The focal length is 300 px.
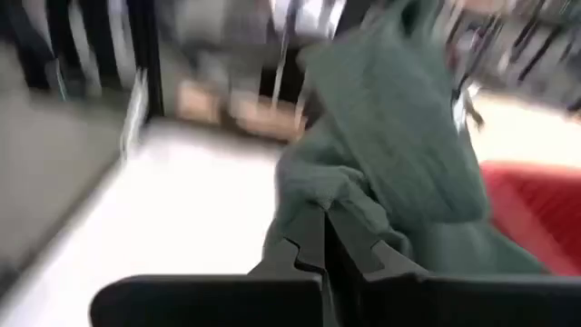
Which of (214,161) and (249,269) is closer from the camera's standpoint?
(249,269)

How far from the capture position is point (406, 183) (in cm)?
12.4

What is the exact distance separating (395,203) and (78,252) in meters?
0.483

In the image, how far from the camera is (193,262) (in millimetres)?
458

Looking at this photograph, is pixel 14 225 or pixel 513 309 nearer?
pixel 513 309

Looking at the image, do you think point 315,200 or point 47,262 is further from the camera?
point 47,262

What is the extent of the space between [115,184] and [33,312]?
9.00 inches

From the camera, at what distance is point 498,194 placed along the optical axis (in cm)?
39.6

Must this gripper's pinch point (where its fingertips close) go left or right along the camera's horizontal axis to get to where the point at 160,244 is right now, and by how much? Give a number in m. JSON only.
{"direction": "left", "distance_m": 0.221}

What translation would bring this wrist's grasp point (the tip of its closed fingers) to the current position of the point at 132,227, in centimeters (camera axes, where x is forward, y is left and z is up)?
(37.1, 27.2, -8.5)

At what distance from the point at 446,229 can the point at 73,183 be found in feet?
1.984

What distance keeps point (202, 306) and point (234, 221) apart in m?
0.517

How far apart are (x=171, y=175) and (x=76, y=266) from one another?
0.221 metres

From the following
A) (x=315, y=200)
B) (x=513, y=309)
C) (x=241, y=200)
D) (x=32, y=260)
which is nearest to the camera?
(x=513, y=309)

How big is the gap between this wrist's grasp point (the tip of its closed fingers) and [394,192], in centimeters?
3.6

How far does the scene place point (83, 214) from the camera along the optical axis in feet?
1.567

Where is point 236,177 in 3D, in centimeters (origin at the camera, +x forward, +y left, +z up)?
(62.0, 11.6, -2.7)

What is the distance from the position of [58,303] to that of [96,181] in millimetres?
229

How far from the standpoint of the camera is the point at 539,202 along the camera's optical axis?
0.458 m

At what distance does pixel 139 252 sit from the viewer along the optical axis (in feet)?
1.480

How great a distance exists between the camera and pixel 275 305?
3.4cm

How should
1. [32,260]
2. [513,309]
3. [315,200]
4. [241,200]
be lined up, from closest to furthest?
1. [513,309]
2. [315,200]
3. [32,260]
4. [241,200]

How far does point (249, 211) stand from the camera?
560 millimetres

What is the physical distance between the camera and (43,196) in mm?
488

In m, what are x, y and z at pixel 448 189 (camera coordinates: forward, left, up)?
(0.123, -0.066, -0.010)

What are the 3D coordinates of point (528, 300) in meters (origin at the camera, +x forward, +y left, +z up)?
(0.034, -0.028, -0.016)

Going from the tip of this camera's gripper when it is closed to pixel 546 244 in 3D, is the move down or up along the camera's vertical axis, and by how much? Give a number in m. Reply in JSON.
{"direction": "down", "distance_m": 0.069}
